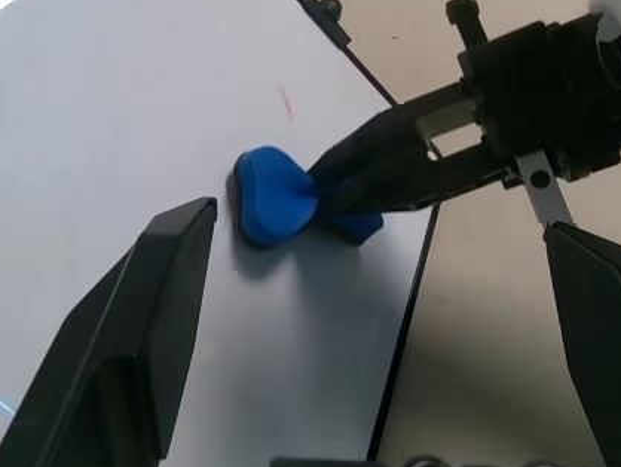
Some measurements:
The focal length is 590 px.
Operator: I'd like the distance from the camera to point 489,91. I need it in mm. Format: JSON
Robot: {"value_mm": 211}
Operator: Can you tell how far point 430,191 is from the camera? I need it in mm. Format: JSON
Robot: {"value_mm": 241}
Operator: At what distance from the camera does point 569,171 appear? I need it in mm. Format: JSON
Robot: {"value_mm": 214}
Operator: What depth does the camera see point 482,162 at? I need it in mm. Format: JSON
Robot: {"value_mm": 226}
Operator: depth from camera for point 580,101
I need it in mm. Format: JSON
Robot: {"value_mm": 199}
